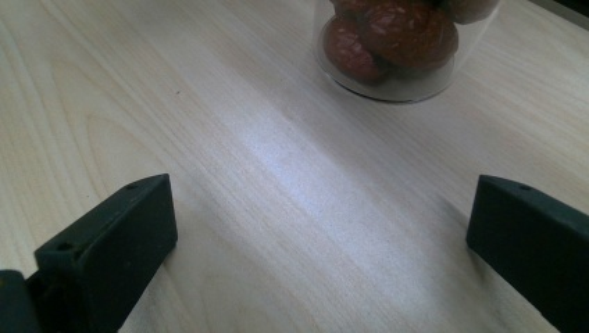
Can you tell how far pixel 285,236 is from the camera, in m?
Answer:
0.097
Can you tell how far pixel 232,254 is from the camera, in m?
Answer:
0.095
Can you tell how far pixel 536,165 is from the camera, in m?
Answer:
0.109
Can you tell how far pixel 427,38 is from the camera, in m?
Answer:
0.098
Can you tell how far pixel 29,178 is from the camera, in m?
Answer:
0.107
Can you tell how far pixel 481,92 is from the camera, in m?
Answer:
0.124
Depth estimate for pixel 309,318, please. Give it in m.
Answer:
0.087
